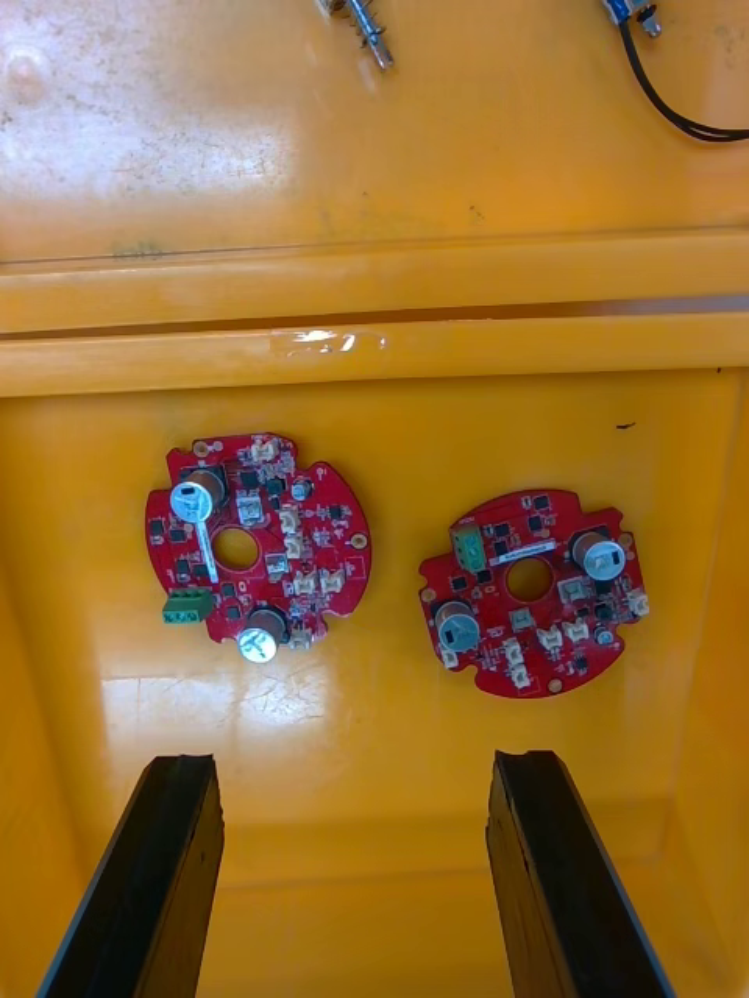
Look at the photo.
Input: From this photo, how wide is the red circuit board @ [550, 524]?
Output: 0.092 m
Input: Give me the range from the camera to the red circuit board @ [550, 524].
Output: 0.252 m
